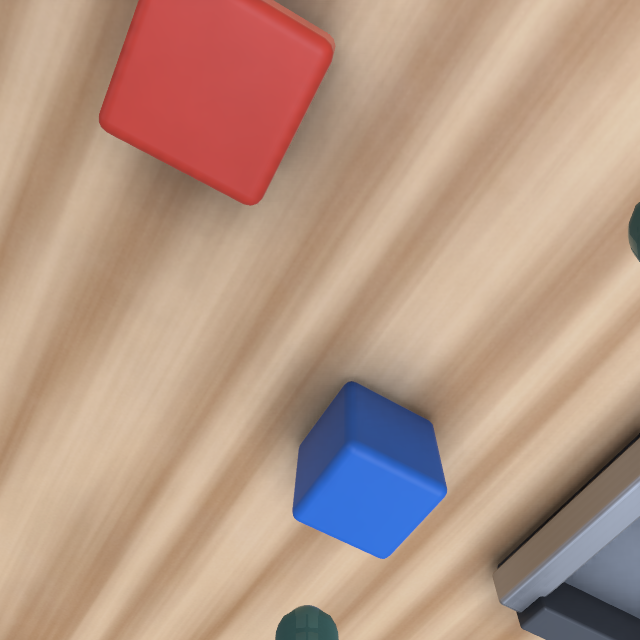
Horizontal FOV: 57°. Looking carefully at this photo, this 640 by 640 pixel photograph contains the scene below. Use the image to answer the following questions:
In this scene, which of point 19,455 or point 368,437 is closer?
point 368,437

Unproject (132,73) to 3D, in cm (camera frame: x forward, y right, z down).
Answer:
(18.5, -5.9, -7.7)

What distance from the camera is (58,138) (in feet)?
0.834

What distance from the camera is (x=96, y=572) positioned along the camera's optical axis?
14.88 inches

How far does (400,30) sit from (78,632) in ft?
1.379

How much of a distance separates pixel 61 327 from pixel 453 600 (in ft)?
0.950

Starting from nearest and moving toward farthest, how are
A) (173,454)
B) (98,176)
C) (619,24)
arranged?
(619,24) < (98,176) < (173,454)

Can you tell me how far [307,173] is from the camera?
10.13 inches

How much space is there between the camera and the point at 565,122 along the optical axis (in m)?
0.244

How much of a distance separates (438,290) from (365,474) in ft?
0.301

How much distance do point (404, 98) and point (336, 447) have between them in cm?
15.2

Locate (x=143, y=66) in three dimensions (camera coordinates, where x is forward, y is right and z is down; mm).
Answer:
(184, -55, -79)

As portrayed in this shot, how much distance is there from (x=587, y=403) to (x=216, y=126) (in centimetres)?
23.3

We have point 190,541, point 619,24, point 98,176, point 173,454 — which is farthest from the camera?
point 190,541

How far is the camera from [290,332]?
29.4 cm

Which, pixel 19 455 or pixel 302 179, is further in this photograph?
pixel 19 455

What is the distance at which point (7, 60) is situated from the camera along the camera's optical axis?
0.241 m

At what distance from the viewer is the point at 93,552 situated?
370 millimetres

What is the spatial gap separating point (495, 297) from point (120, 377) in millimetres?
194

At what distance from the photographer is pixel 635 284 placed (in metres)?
0.276

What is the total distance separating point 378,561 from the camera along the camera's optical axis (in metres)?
0.365

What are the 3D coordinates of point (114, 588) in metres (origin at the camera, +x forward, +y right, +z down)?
(0.384, -0.133, 0.174)

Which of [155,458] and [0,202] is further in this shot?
[155,458]
